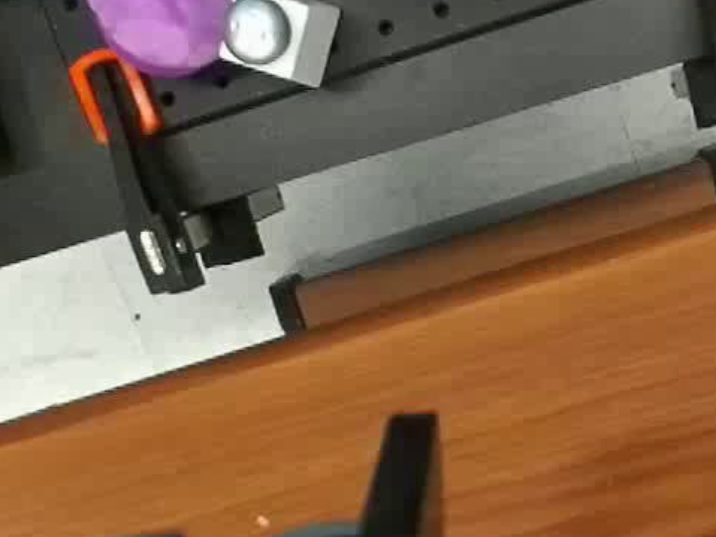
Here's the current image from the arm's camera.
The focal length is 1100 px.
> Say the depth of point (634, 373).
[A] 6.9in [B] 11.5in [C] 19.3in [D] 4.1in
[C] 19.3in
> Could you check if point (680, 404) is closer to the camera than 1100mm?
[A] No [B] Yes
[B] Yes
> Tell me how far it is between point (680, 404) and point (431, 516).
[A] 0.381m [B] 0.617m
[A] 0.381m
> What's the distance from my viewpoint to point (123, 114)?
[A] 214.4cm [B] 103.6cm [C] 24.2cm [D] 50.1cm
[D] 50.1cm
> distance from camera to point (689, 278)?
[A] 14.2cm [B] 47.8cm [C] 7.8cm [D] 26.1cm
[B] 47.8cm
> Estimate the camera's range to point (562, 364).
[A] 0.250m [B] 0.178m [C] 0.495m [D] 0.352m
[C] 0.495m
